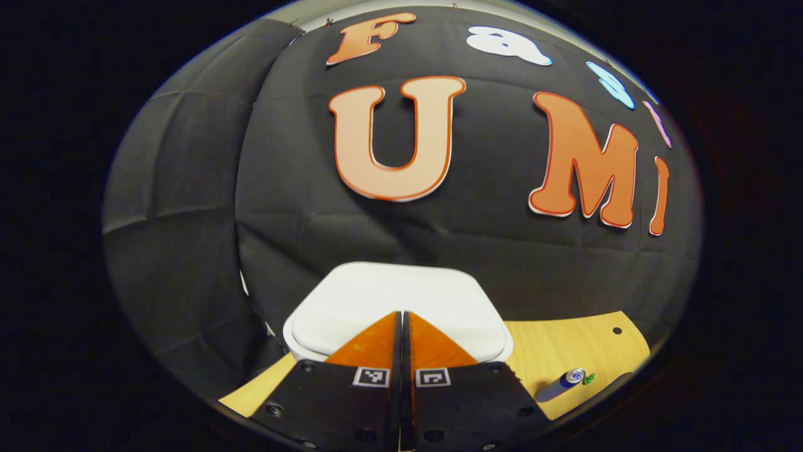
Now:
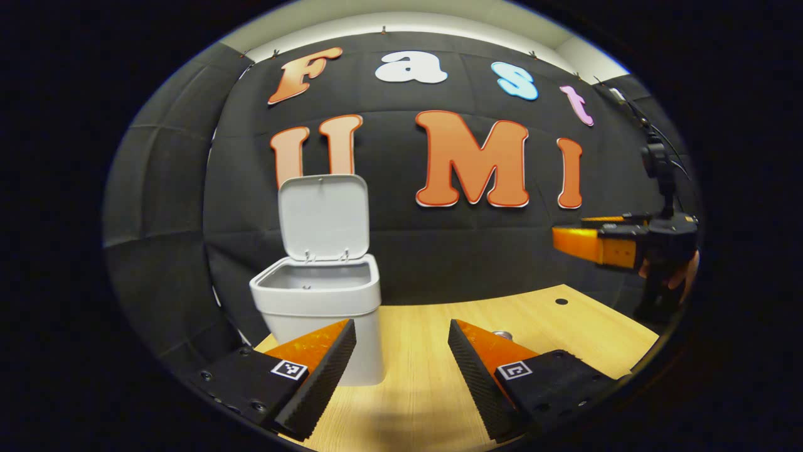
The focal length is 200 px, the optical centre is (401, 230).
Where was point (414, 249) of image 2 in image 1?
[509, 263]
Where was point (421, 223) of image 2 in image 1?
[526, 233]
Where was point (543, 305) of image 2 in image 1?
[603, 333]
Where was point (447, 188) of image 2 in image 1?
[565, 194]
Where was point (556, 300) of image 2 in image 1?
[613, 328]
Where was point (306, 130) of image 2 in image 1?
[381, 91]
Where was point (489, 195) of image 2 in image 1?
[602, 210]
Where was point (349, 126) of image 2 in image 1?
[447, 90]
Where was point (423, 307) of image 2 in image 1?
hidden
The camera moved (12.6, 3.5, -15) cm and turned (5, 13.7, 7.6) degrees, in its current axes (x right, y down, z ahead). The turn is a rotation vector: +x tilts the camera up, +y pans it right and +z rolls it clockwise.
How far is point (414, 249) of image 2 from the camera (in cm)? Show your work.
In image 1: (509, 263)
Lens distortion: too large to triangulate
Depth by eye: about 63.1 cm
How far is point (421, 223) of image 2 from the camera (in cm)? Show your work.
In image 1: (526, 233)
Lens distortion: too large to triangulate
Depth by eye: about 60.7 cm
